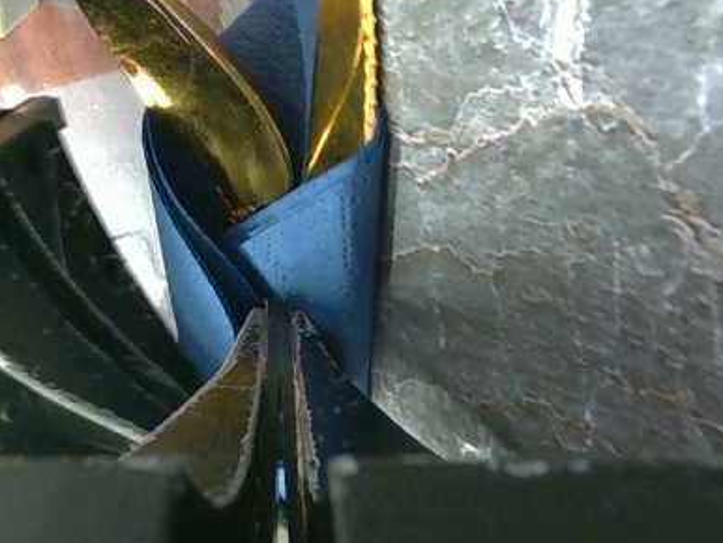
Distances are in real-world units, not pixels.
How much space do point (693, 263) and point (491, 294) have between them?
0.107 ft

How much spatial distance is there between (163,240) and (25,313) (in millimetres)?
34

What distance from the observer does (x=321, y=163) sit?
0.390ft

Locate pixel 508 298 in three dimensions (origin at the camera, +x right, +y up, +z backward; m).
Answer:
(0.019, -0.003, -0.099)

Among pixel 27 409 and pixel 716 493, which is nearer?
pixel 716 493

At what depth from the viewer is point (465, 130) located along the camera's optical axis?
0.299ft

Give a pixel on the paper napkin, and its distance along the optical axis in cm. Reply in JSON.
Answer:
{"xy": [315, 240], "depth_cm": 12.5}

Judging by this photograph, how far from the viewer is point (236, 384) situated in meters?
0.10

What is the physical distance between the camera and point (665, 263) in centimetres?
7.5

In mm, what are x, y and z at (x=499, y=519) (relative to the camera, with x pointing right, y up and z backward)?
(6, -11, -33)

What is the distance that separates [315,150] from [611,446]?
0.06 meters

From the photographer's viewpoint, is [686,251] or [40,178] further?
[40,178]

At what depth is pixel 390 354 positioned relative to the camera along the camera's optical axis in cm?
13.4

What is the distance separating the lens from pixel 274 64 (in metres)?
0.12

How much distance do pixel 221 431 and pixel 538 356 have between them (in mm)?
42

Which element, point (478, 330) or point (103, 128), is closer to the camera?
point (478, 330)

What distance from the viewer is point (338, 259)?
12.3 centimetres

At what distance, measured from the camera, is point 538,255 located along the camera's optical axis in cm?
9.0

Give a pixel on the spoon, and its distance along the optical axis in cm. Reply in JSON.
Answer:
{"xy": [167, 55], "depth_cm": 13.5}
